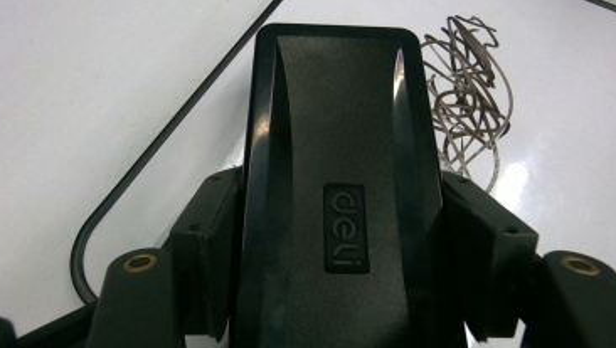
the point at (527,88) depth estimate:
14.4 centimetres.
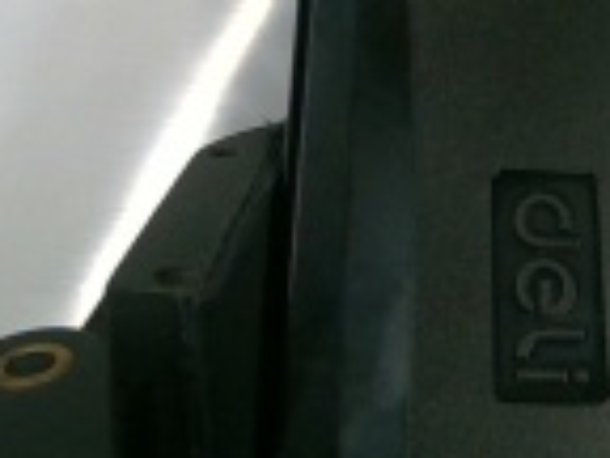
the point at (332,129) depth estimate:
8.1 centimetres.
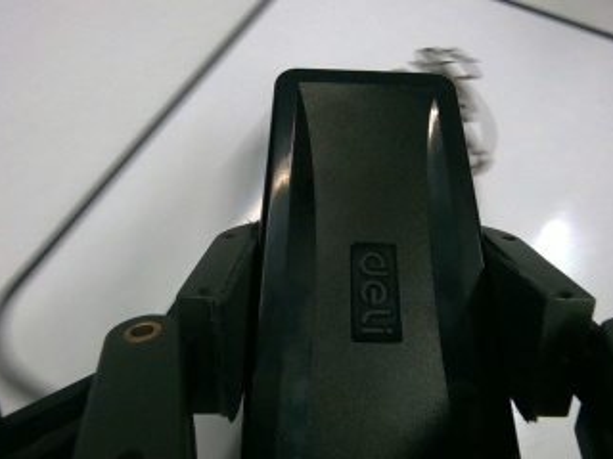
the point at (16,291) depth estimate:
12.0 centimetres.
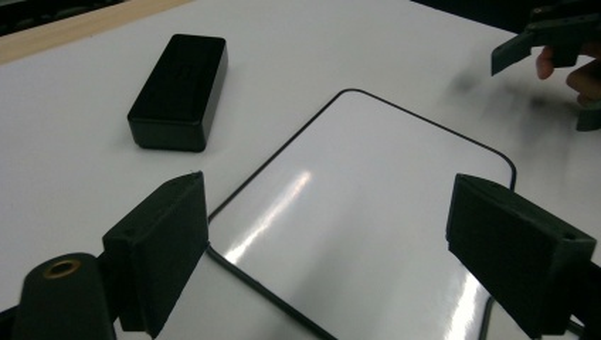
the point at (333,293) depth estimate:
16.7 centimetres.
